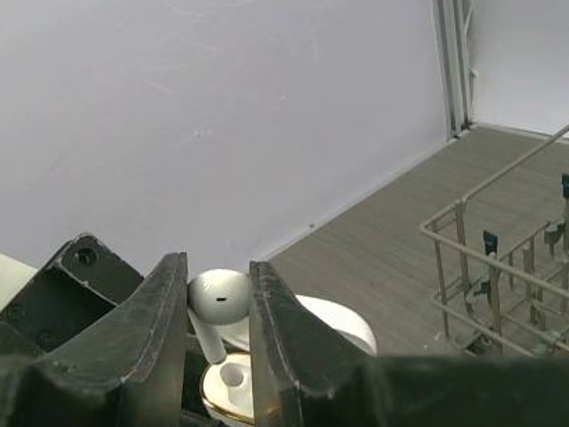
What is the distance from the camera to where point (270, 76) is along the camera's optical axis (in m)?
0.703

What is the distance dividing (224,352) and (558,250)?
50.4cm

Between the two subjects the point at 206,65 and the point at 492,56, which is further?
the point at 492,56

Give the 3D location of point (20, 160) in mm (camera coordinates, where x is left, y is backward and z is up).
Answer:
(286, -558, 58)

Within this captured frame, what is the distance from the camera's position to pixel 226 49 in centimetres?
65.4

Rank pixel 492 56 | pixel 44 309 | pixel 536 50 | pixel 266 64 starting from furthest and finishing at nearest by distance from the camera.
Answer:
pixel 492 56, pixel 536 50, pixel 266 64, pixel 44 309

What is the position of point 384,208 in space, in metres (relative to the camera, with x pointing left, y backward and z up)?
(-0.129, -0.731, 0.006)

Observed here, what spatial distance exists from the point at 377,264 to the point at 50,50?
0.430 meters

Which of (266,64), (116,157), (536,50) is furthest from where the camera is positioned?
(536,50)

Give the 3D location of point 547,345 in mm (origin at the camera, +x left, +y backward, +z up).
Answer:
(-210, -459, -106)

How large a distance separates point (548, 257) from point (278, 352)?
566mm

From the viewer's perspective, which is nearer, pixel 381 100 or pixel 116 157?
pixel 116 157

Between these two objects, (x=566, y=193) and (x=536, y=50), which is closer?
(x=566, y=193)

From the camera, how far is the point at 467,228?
655 mm

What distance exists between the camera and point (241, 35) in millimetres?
661

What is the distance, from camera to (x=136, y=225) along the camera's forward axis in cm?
66.0

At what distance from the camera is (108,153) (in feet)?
2.006

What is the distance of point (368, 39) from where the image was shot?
30.44 inches

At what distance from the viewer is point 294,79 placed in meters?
0.725

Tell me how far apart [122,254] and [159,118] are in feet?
0.575

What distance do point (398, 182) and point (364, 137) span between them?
0.093m

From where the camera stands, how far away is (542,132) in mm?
839

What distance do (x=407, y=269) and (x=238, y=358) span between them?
46.9 cm
